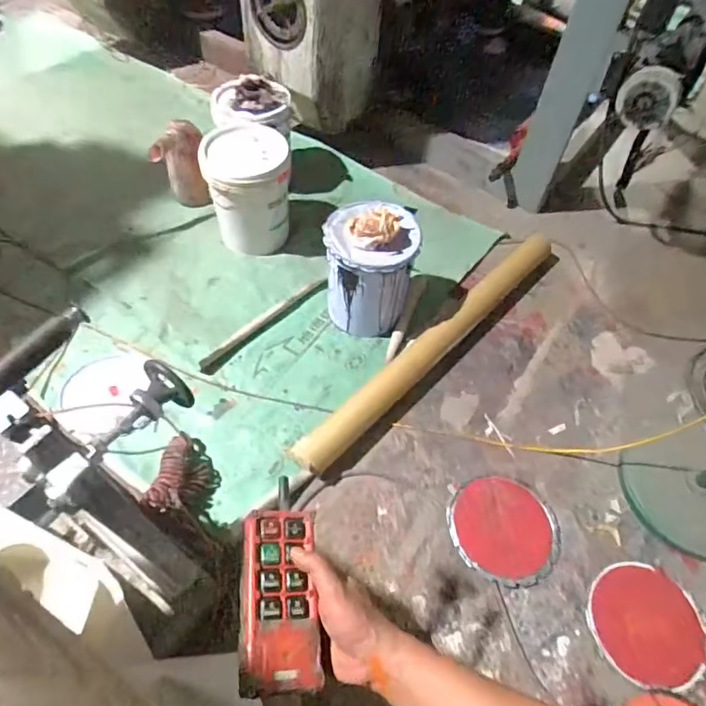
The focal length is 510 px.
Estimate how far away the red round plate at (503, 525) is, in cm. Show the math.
Edges: (449, 531), (558, 532)
True size ≈ 31.1 cm
Size in pixels = sqrt((558 - 449)^2 + (532 - 531)^2) = 109 px
Depth = focal length * true size / size in pixels = 510 * 31.1 / 109 = 145.5 cm
